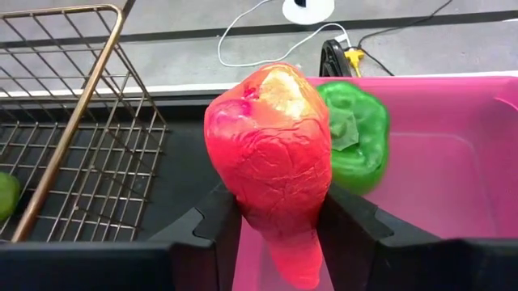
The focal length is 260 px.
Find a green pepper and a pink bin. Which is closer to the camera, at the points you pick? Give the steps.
Green pepper: pixel (358, 113), depth ≈ 16.6 cm
Pink bin: pixel (447, 189), depth ≈ 20.7 cm
Compare the depths: 16.6 < 20.7
Answer: green pepper
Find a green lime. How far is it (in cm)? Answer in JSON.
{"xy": [13, 196], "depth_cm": 25.4}
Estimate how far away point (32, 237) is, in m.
0.250
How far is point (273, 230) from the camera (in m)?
0.096
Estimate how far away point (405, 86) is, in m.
0.187
